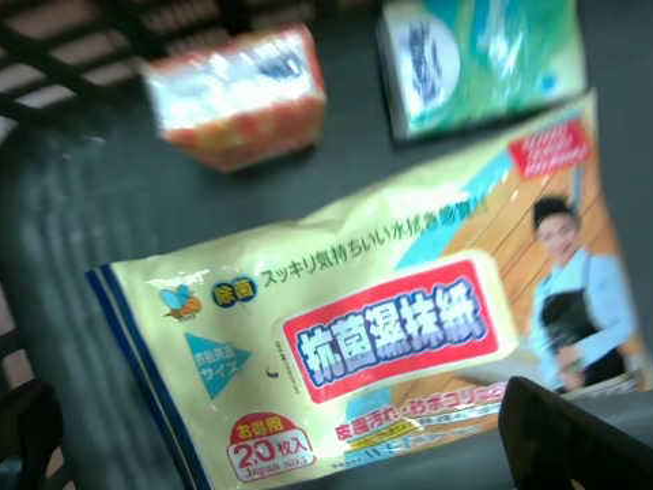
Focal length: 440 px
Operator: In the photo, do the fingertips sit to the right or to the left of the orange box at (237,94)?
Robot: Right
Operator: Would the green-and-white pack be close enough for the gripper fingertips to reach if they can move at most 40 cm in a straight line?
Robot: Yes
